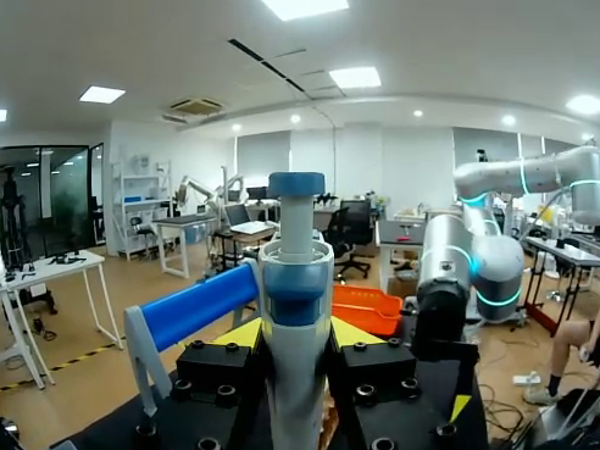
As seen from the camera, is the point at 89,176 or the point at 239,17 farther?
the point at 89,176

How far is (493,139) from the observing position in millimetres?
4129

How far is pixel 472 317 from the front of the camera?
5.970 feet

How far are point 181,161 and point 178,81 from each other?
8.455ft

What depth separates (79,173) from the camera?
3973 mm

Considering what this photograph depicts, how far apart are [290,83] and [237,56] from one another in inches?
41.47

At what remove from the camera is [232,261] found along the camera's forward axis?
284.8 centimetres

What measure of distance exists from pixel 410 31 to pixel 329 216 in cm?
298.8

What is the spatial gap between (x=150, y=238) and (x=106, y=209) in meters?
1.09

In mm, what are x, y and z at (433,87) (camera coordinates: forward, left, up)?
(2941, -1903, 1948)

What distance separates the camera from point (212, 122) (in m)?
4.57

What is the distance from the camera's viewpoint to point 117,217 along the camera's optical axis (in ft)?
12.48

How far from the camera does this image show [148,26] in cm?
141.4

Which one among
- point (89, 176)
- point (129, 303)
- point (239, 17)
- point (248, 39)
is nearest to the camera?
point (239, 17)

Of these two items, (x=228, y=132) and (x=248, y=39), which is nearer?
(x=248, y=39)

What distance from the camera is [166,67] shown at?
2.27 metres

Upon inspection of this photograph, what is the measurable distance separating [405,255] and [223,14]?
3951 millimetres

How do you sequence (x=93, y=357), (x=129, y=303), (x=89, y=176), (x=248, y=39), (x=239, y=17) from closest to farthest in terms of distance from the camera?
(x=93, y=357)
(x=239, y=17)
(x=248, y=39)
(x=129, y=303)
(x=89, y=176)

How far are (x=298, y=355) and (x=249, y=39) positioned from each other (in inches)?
105.49

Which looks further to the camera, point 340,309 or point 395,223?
point 395,223

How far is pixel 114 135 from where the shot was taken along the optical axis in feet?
11.83

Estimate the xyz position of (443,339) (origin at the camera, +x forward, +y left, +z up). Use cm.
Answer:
(29.5, -20.0, -15.9)

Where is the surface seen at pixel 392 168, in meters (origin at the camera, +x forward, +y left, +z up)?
(5.036, -1.905, 1.155)
